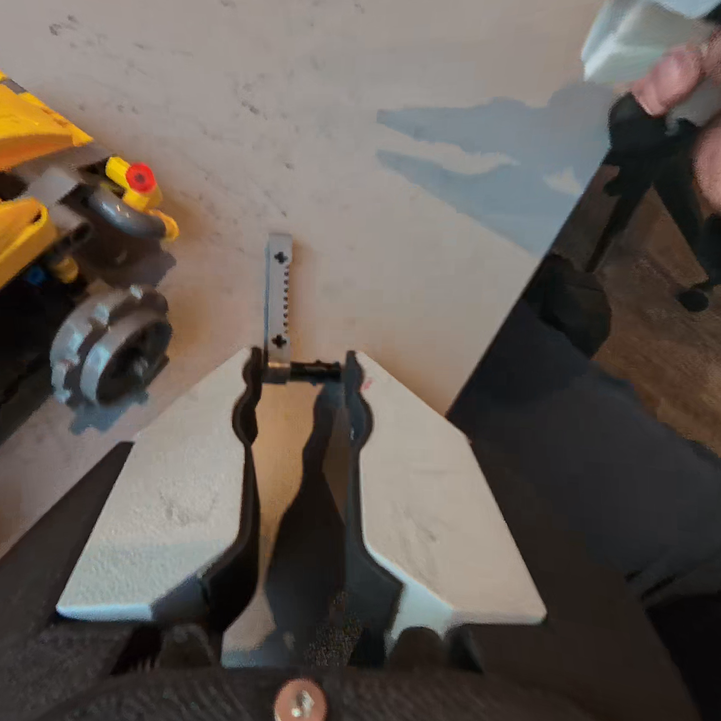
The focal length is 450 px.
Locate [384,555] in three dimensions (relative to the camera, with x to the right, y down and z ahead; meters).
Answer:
(0.003, 0.031, 0.070)

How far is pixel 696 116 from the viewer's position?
0.232 m

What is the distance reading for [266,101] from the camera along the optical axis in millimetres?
194

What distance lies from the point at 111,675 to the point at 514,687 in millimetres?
49

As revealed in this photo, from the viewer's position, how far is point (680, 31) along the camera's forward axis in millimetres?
170

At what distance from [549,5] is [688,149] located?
1037mm

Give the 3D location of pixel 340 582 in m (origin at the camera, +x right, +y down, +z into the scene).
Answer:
(-0.008, 0.072, 0.137)

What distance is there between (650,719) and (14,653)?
0.079 metres

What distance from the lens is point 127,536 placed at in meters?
0.067

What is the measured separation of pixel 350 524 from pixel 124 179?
118mm

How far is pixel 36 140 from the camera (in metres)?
0.112

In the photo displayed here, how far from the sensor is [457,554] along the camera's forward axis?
0.234 ft

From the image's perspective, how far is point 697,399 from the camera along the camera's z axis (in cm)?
117.5

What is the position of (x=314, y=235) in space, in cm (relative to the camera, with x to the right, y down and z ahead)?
(-2.0, -4.8, 17.9)

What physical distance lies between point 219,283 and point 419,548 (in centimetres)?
12.1

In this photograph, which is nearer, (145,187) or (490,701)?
(490,701)

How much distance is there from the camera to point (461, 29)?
0.250 metres

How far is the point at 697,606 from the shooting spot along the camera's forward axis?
0.258 meters

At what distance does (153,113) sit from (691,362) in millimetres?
1360
